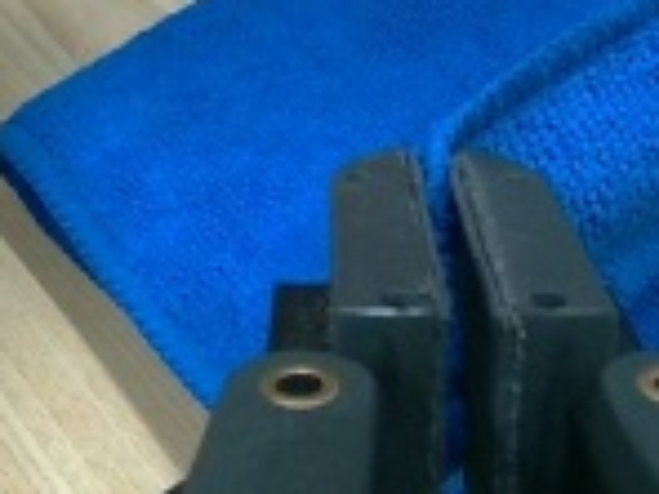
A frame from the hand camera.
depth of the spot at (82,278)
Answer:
I'd say 18.2 cm.
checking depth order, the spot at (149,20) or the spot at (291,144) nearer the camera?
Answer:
I'd say the spot at (291,144).
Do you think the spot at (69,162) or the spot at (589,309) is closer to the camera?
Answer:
Should be the spot at (589,309).
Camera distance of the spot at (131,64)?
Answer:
The camera is 18.9 cm from the spot at (131,64).
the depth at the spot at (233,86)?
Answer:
Estimated at 18.6 cm.
